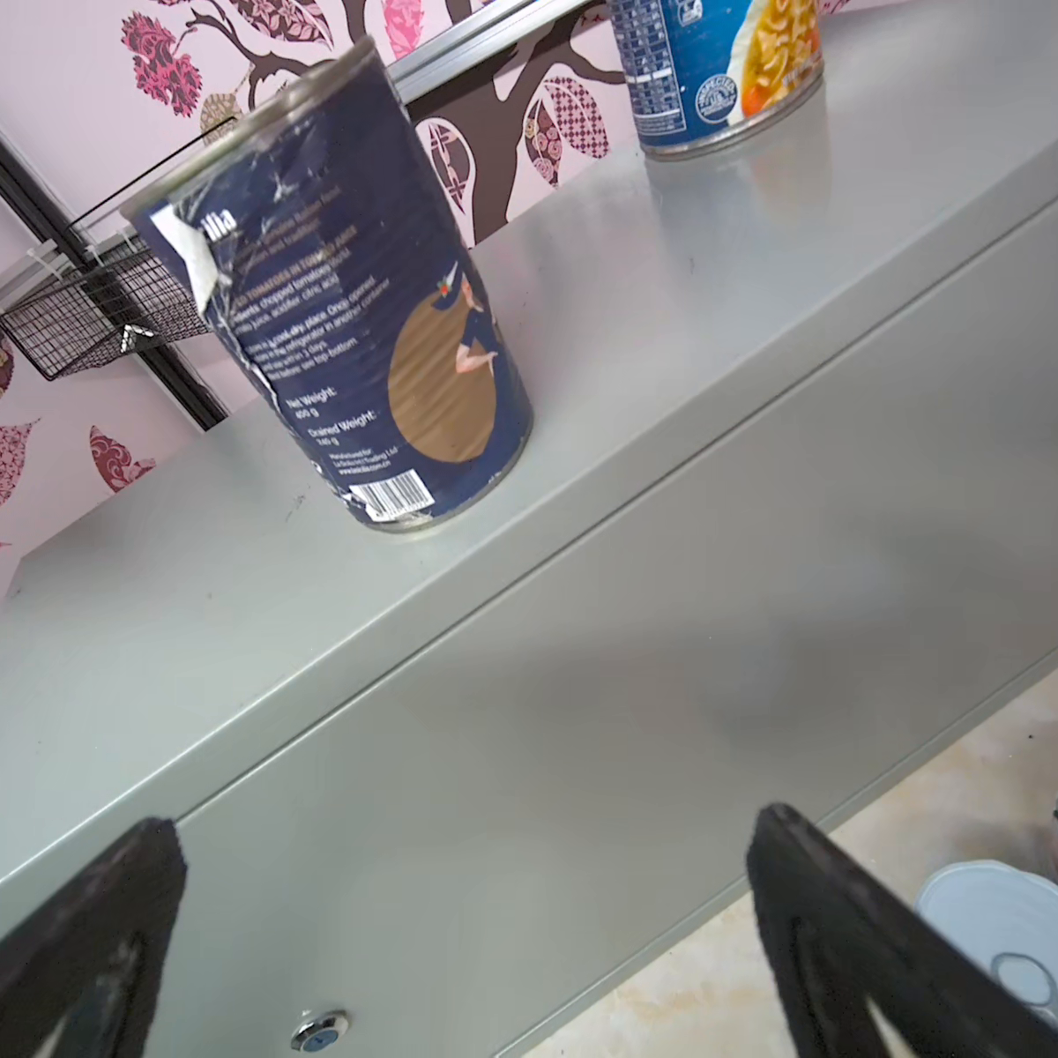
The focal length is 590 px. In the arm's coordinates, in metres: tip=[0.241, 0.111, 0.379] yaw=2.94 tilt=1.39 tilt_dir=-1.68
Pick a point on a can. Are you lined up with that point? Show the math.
Can: at (718, 60)
Going straight down, the gripper lands at: (506, 891)
Gap right in the image ≈ 0.134 m
Gap up in the image ≈ 0.261 m
Image right, in the arm's axes = (cos(yaw), sin(yaw)) = (cos(2.94), sin(2.94)) = (-0.980, 0.200)
Image up, in the arm's axes = (-sin(yaw), cos(yaw)) = (-0.200, -0.980)
Move = gap right × image right + gap up × image up = 0.134 × (-0.980, 0.200) + 0.261 × (-0.200, -0.980) = (-0.184, -0.229) m
Target = tip + move = (0.241, 0.111) + (-0.184, -0.229) = (0.057, -0.118) m
Length of the move = √((-0.184)² + (-0.229)²) = 0.294 m
Lined up (within 0.02 m)? 0.294 ≥ 0.02, so no
